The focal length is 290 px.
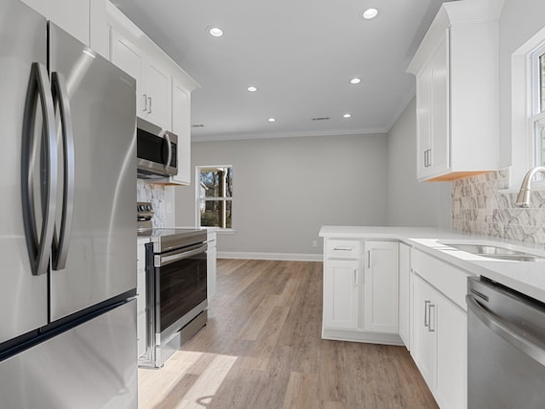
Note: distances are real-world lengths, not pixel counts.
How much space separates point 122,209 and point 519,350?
1377mm

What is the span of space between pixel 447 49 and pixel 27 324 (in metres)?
2.70

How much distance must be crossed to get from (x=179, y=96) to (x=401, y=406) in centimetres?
317

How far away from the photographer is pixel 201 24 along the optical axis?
2428 millimetres

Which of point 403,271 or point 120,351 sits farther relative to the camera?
point 403,271

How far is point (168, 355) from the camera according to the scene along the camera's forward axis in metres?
2.17

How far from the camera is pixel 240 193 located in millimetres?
6407

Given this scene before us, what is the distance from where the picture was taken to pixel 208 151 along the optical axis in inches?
259

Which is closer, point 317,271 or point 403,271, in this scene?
point 403,271

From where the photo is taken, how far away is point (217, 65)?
316 centimetres

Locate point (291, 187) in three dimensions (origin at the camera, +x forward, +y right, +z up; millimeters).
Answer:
(6139, 423, 374)

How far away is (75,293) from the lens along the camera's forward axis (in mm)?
969

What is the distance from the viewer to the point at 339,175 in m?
5.92

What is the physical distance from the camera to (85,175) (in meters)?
1.01

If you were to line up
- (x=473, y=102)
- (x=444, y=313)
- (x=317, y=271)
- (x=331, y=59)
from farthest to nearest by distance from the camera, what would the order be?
1. (x=317, y=271)
2. (x=331, y=59)
3. (x=473, y=102)
4. (x=444, y=313)

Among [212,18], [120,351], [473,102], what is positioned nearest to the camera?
[120,351]

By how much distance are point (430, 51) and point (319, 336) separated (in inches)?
102

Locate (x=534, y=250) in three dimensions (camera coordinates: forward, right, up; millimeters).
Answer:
(1368, 1312, -229)

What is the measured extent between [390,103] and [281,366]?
3.91 m

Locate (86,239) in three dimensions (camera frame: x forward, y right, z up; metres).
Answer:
(1.01, -0.63, -0.12)

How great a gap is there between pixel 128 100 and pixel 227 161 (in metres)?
5.26

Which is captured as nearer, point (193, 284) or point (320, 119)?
point (193, 284)

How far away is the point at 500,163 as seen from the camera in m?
1.96
